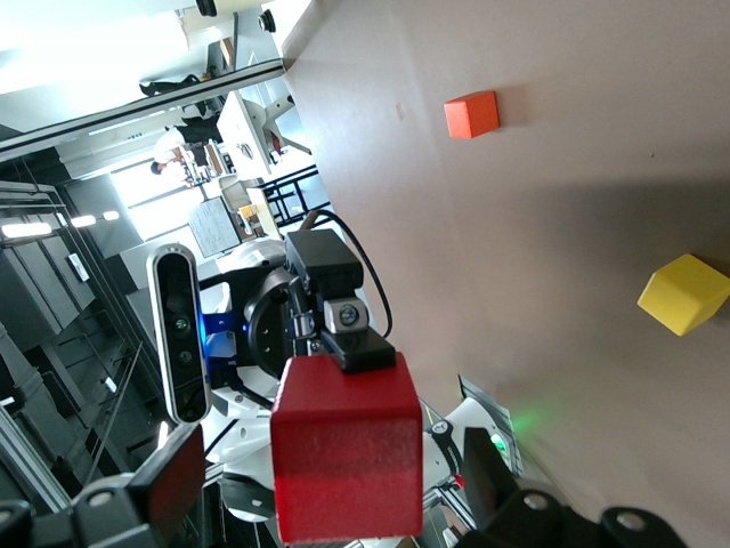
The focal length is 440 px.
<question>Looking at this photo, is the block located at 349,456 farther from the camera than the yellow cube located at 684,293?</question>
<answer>No.</answer>
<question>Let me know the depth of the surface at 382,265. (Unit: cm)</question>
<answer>127.1 cm.</answer>
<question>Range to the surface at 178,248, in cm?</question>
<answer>26.1 cm.</answer>
